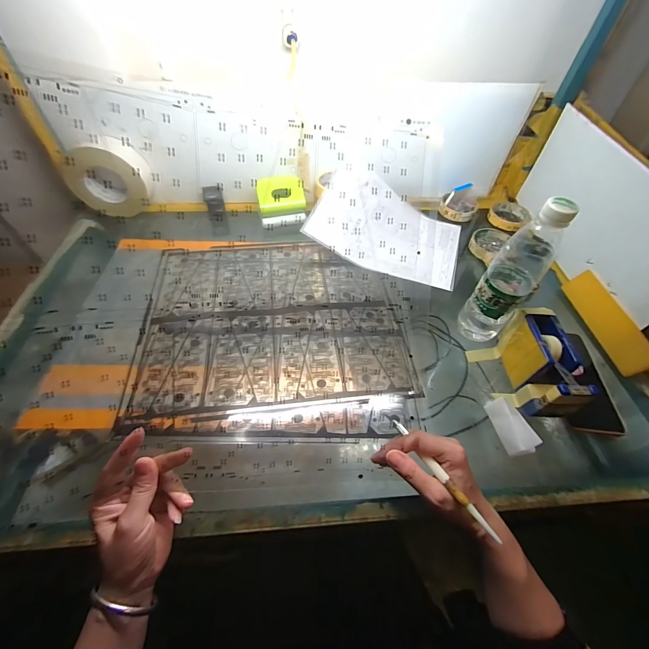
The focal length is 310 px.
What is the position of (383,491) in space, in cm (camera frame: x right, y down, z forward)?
(9.3, 26.4, 49.3)

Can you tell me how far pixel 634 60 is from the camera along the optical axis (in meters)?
0.663

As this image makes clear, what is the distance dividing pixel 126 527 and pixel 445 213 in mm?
771

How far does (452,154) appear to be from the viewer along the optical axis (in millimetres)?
680

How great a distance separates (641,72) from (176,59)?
39.00 inches

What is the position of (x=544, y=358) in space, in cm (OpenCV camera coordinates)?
(28.0, 4.4, 39.9)

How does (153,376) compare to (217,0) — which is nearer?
(153,376)

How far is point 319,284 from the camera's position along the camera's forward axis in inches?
22.37

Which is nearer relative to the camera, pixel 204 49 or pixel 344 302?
pixel 344 302

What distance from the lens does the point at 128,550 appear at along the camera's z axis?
27.0 cm

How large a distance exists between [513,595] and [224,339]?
451 mm

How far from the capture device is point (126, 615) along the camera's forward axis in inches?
11.12

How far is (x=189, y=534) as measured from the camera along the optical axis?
334mm

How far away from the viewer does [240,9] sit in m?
0.719

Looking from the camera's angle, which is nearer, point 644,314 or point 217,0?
point 644,314

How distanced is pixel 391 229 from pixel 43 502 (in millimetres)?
792

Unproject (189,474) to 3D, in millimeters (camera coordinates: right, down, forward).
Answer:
(-131, 146, 301)

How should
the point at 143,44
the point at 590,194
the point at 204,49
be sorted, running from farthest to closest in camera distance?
the point at 204,49 > the point at 143,44 > the point at 590,194

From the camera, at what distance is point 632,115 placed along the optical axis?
67.7 cm

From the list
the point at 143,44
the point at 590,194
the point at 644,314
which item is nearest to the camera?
the point at 644,314

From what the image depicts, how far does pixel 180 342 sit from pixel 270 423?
197 mm

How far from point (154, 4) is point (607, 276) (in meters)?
1.005

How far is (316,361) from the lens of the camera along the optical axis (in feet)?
1.541
